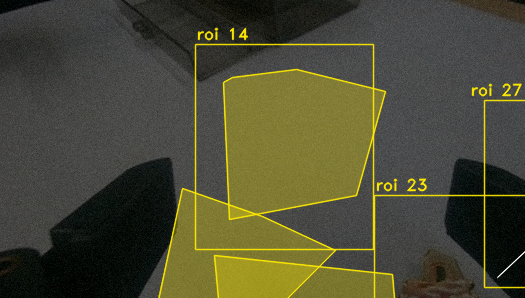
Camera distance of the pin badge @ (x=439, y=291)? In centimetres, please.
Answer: 14.7
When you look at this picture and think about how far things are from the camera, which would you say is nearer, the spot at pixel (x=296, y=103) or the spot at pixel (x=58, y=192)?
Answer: spot at pixel (x=58, y=192)
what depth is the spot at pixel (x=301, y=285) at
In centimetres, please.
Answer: 16.3
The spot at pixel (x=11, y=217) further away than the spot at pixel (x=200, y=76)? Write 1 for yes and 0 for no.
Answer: 0
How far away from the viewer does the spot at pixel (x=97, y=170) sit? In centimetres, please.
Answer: 23.7
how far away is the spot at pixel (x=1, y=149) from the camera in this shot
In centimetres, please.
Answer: 26.2
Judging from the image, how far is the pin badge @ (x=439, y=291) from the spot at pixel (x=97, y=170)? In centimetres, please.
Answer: 23.2
